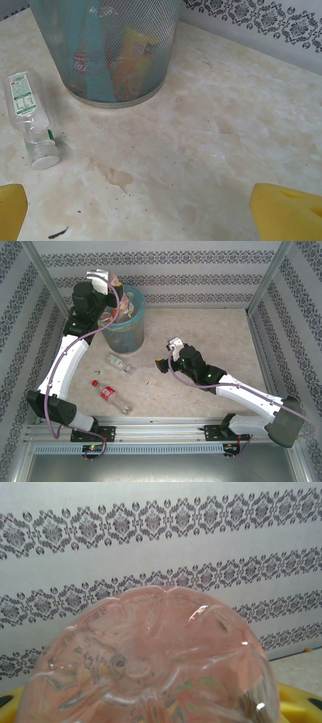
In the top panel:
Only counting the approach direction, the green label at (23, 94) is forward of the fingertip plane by 25 centimetres.
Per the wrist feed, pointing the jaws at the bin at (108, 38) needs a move up.
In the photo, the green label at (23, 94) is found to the left of the gripper.
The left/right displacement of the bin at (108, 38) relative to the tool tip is 4 centimetres to the left.
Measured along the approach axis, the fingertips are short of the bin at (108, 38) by 23 centimetres.
